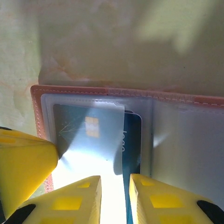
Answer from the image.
The camera depth at the dark blue card at 133,135 is 3.6 in.
By my estimate, point 222,114 is 2.9 in from the camera.
Of point 161,117 and the teal credit card at 79,126, the shallower in depth is point 161,117.
In camera coordinates, point 125,49 has a depth of 3.4 in.
distance from the teal credit card at 79,126 to the dark blue card at 133,135 is roughly 1.3 in
In this photo, of point 146,207 and point 120,186, the one closer to the camera is point 146,207.
By my estimate, point 109,126 is 3.8 in from the camera.
From point 222,114 to point 109,126 it is 2.1 in.
